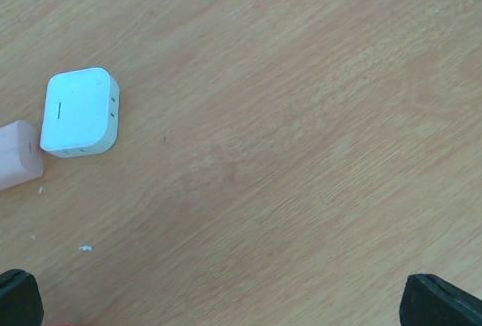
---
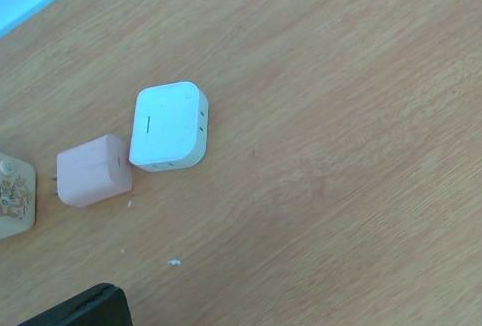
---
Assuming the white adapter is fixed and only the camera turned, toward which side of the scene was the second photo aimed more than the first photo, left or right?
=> left
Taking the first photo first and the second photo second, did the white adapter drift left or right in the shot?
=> right
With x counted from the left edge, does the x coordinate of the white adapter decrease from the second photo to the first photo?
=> yes
